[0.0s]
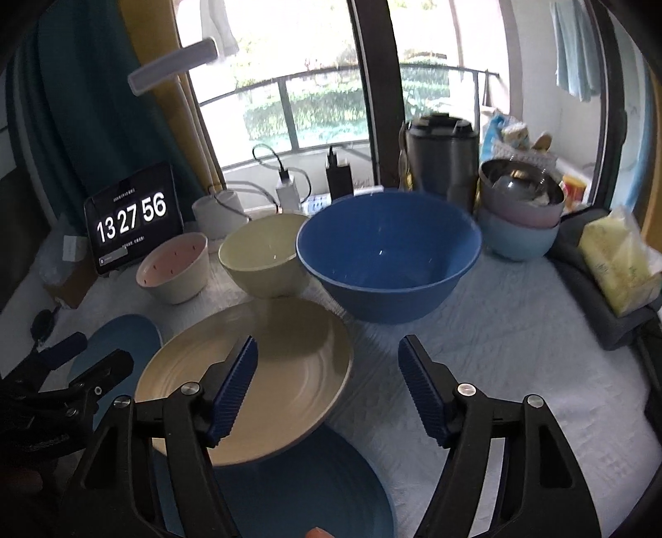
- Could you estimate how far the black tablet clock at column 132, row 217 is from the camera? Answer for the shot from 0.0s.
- about 15.5in
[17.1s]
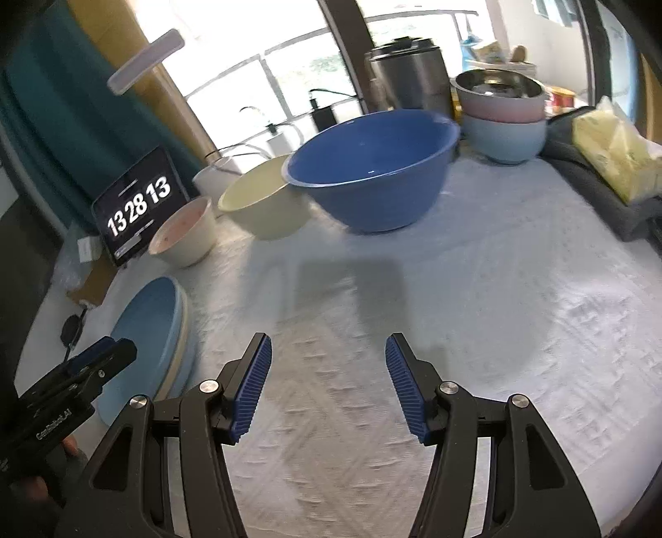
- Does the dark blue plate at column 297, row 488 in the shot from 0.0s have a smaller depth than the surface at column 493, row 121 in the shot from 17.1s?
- yep
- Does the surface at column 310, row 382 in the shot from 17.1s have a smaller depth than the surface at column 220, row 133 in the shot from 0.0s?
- yep
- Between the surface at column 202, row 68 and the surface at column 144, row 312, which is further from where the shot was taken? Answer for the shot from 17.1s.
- the surface at column 202, row 68
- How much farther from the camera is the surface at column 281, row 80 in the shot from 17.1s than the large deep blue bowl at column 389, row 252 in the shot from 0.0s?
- 46.1in
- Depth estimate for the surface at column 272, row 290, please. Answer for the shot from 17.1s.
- about 9.8in
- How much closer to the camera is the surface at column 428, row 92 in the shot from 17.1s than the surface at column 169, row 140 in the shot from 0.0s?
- 5.7in
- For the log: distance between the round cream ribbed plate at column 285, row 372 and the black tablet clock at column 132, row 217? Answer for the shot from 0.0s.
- about 17.5in
